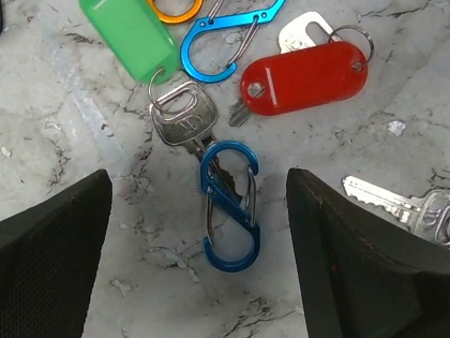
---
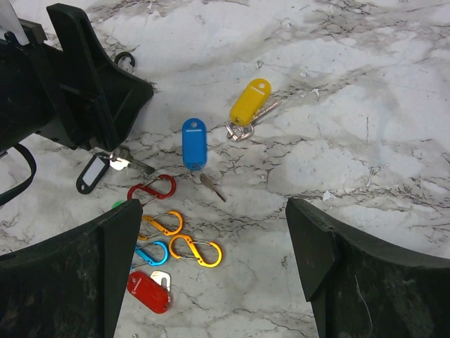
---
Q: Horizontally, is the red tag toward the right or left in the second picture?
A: Left
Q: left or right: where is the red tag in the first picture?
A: Right
